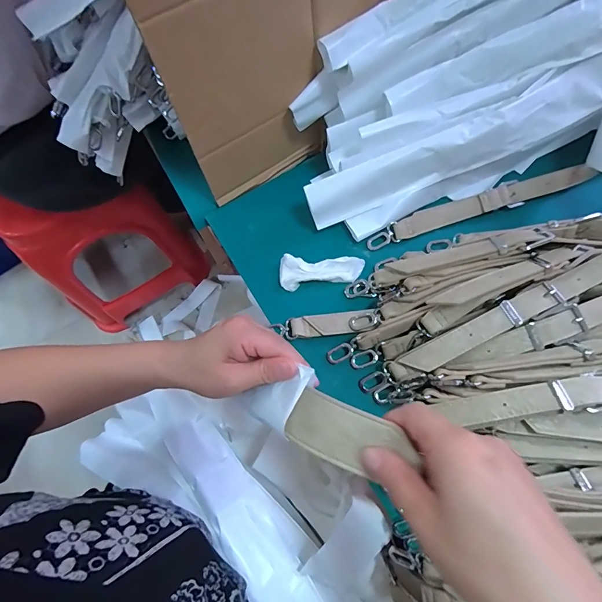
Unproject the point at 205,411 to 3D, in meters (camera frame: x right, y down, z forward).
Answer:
(-0.124, 0.143, 0.472)

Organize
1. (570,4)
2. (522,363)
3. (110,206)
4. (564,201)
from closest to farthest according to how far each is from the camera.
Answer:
1. (522,363)
2. (570,4)
3. (564,201)
4. (110,206)

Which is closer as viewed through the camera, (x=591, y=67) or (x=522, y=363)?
(x=522, y=363)

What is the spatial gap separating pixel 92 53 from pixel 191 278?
2.590ft

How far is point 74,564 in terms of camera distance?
205 millimetres

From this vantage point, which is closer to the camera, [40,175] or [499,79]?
[499,79]

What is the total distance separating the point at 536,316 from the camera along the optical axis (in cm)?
35.4

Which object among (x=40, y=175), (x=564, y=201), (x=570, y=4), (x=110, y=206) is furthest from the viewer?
(x=110, y=206)

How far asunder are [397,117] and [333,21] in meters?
0.118

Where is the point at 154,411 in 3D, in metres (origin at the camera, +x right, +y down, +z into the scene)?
(-0.199, 0.150, 0.495)

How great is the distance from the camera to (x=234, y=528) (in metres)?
0.375

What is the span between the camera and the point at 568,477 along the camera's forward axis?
311 mm

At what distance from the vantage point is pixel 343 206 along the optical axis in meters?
0.432

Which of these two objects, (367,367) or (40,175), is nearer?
(367,367)

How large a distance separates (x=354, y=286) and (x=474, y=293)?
0.432ft

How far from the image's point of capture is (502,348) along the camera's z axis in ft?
1.182

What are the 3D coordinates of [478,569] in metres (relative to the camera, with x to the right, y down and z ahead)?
(0.076, 0.115, 0.155)

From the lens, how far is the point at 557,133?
0.451m

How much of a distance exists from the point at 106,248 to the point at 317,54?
114.0 centimetres

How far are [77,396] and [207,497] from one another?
17.2 cm

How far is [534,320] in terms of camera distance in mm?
355

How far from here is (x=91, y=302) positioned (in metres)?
1.022

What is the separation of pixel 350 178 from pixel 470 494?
1.111ft
